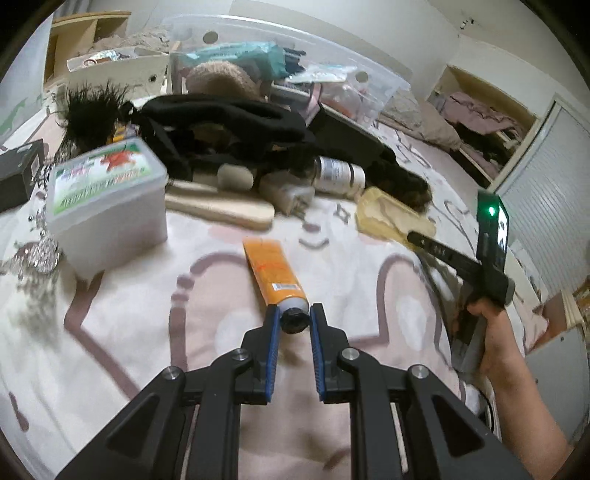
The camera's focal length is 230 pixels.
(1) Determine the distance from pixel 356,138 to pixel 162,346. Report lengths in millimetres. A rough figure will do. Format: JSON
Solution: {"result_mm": 318}
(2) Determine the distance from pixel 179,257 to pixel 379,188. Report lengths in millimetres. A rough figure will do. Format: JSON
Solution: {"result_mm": 343}
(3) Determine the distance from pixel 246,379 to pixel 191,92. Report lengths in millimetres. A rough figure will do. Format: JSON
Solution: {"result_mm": 340}
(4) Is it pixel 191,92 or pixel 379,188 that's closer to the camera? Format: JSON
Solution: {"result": "pixel 191,92"}
